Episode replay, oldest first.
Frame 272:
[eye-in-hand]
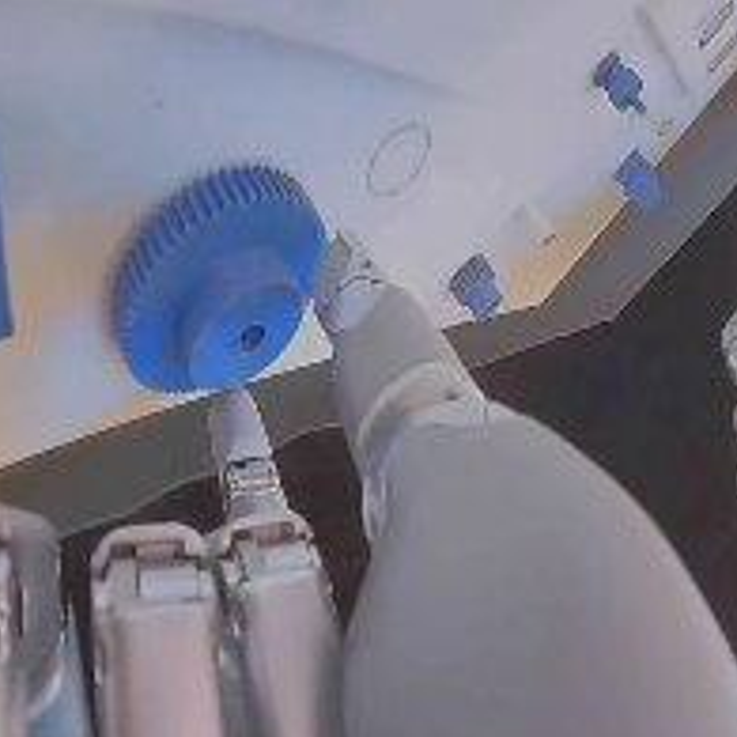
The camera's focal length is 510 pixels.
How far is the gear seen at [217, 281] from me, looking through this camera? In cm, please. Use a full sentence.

Relative to the camera, the gear seen at [217, 281] sits at a depth of 11.6 cm.

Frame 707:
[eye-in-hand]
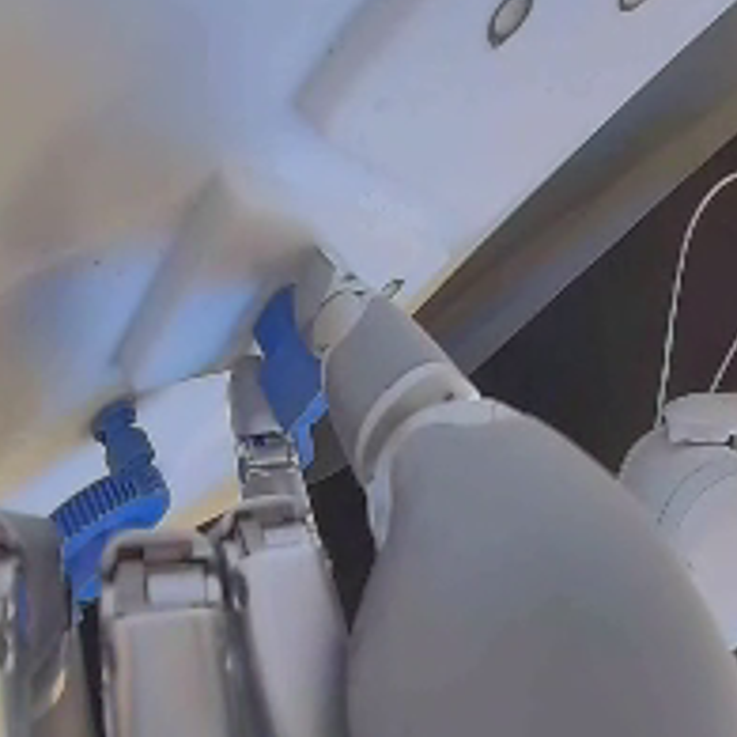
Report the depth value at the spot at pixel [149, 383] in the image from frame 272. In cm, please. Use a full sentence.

The camera sees the spot at pixel [149, 383] in the image from frame 272 at a depth of 12.7 cm.

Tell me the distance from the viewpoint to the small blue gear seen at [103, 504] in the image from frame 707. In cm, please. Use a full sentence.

The camera sees the small blue gear seen at [103, 504] in the image from frame 707 at a depth of 15.7 cm.

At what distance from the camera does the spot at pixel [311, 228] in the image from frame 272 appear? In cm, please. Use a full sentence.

Along the camera's viewing axis, the spot at pixel [311, 228] in the image from frame 272 is 13.1 cm out.

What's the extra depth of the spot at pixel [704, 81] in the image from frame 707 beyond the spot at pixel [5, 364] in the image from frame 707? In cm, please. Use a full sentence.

The spot at pixel [704, 81] in the image from frame 707 sits deeper in the scene than the spot at pixel [5, 364] in the image from frame 707, by 15.9 cm.

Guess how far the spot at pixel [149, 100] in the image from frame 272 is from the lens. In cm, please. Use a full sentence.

The spot at pixel [149, 100] in the image from frame 272 lies at roughly 9.1 cm from the camera.

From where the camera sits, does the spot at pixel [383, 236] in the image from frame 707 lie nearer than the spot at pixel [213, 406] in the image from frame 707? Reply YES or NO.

YES.

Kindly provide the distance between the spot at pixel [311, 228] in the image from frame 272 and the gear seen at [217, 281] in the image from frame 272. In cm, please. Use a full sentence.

The vector from the spot at pixel [311, 228] in the image from frame 272 to the gear seen at [217, 281] in the image from frame 272 has a length of 2.8 cm.

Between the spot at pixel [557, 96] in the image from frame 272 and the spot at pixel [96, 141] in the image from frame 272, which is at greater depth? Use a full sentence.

When the spot at pixel [557, 96] in the image from frame 272 and the spot at pixel [96, 141] in the image from frame 272 are compared by camera distance, the farther is the spot at pixel [557, 96] in the image from frame 272.

